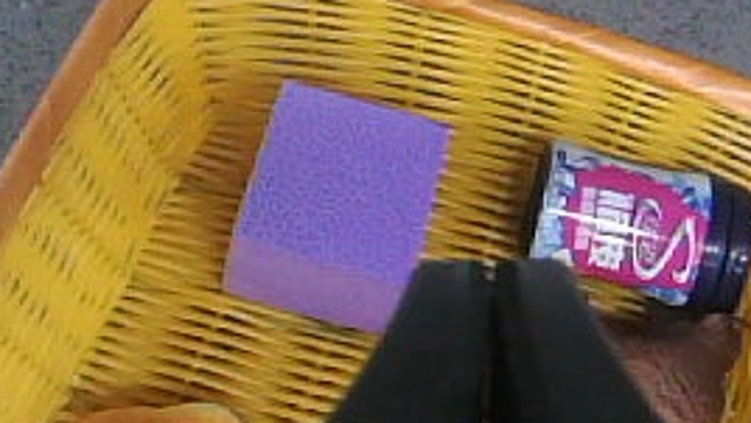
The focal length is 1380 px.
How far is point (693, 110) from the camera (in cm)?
51.3
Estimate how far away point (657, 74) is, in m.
0.509
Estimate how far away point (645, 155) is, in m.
0.526
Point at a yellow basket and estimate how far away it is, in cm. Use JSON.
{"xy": [71, 303], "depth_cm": 45.5}
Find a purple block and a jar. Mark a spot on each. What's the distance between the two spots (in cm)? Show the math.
Purple block: pixel (340, 197), depth: about 45.2 cm
Jar: pixel (662, 233), depth: about 48.6 cm
Difference in the image plane: about 11.1 cm
Depth difference = 48.6 - 45.2 = 3.4 cm
Distance = sqrt(difference in the image plane^2 + depth difference^2) = sqrt(11.1^2 + 3.4^2) = 11.6 cm
